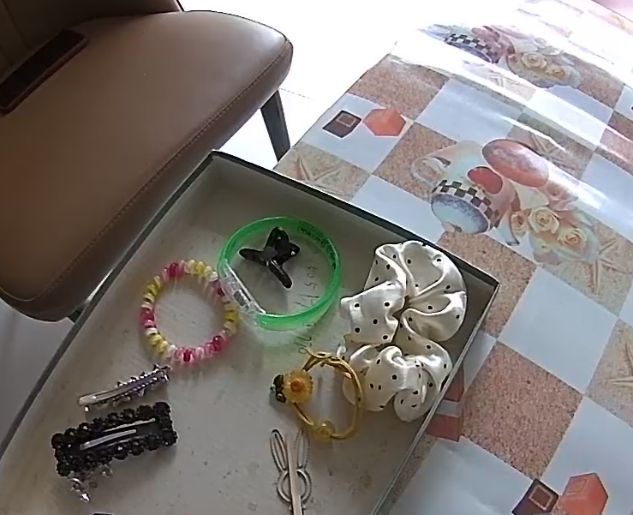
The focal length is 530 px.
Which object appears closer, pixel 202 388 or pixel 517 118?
pixel 202 388

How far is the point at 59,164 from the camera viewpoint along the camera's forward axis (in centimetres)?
58.9

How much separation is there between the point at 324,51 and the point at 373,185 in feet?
3.439

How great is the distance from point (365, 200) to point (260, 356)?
133mm

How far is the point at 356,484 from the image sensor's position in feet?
0.897

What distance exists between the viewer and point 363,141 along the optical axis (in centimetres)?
39.6

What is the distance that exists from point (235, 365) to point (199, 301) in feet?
0.170

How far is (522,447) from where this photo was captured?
0.278 meters

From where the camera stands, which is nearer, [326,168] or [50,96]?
[326,168]

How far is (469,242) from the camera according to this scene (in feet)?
1.141

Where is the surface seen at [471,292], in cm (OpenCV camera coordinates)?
(9.1, 1.9, 30.2)

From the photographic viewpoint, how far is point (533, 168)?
375mm

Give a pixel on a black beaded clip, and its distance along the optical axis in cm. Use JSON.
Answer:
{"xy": [112, 439], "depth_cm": 28.2}

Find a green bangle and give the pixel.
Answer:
(282, 270)

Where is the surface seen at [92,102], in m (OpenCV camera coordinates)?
(-0.288, -0.218, 0.634)

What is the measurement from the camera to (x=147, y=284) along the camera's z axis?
1.120 feet

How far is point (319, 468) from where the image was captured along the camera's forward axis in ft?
0.915

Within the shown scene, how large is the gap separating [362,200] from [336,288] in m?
0.079

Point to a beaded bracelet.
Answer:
(188, 316)

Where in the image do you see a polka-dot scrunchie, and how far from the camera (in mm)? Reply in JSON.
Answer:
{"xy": [403, 327], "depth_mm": 290}

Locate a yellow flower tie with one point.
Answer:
(321,399)

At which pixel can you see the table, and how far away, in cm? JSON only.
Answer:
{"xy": [630, 309], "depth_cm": 31.5}

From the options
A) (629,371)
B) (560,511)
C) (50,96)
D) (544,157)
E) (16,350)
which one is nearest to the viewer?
(560,511)
